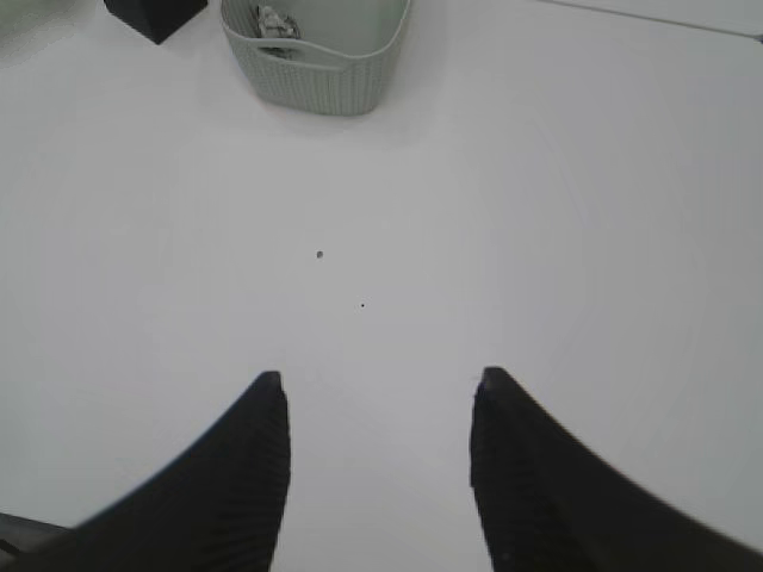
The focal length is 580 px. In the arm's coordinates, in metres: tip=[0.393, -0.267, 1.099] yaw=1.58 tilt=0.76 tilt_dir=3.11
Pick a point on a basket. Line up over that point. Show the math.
Basket: at (315, 72)
Going straight down, the gripper lands at: (356, 443)
Offset right in the image ≈ -0.034 m
Offset up in the image ≈ 0.290 m
Image right, in the arm's axes = (cos(yaw), sin(yaw)) = (cos(1.58), sin(1.58)) = (-0.009, 1.000)
Image up, in the arm's axes = (-sin(yaw), cos(yaw)) = (-1.000, -0.009)
Move = offset right · image right + offset up · image up = -0.034 · (-0.009, 1.000) + 0.290 · (-1.000, -0.009) = (-0.290, -0.037) m
New position = tip + move = (0.393, -0.267) + (-0.290, -0.037) = (0.103, -0.304) m
Length of the move = √((-0.290)² + (-0.037)²) = 0.292 m
Lined up already (within 0.02 m)? 0.292 ≥ 0.02, so no
